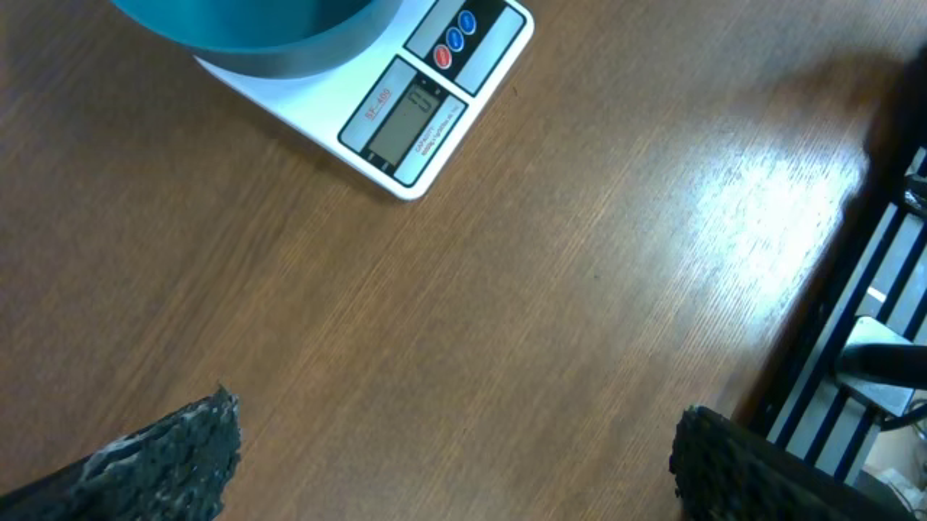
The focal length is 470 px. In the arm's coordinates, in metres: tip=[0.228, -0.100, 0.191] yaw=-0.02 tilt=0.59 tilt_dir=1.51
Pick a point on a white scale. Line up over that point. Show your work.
White scale: pixel (387, 109)
Spot straight below the gripper: (453, 358)
Gap right in the image ≈ -0.043 m
Gap up in the image ≈ 0.155 m
Image right, in the arm's axes = (cos(yaw), sin(yaw)) = (cos(-0.02), sin(-0.02)) = (1.000, -0.020)
Image up, in the arm's axes = (-sin(yaw), cos(yaw)) = (0.020, 1.000)
Move = gap right × image right + gap up × image up = -0.043 × (1.000, -0.020) + 0.155 × (0.020, 1.000) = (-0.040, 0.156) m
Target = tip + move = (0.228, -0.100) + (-0.040, 0.156) = (0.188, 0.056) m
Length of the move = √((-0.040)² + 0.156²) = 0.161 m
Lined up before moving (within 0.02 m)? 0.161 ≥ 0.02, so no
